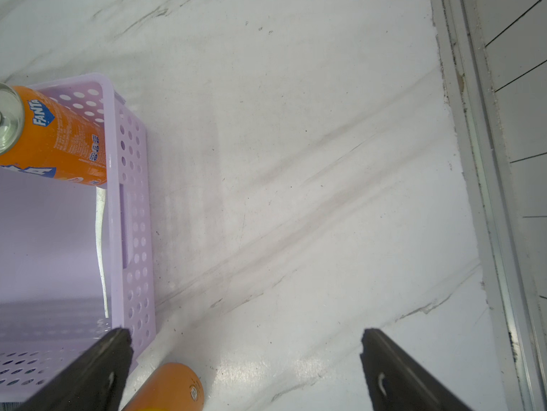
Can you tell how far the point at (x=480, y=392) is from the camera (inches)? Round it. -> ~10 inches
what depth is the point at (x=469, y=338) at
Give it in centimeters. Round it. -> ~26 centimeters
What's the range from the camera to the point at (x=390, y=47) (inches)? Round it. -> ~11 inches
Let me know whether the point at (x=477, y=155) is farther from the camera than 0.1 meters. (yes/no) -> yes
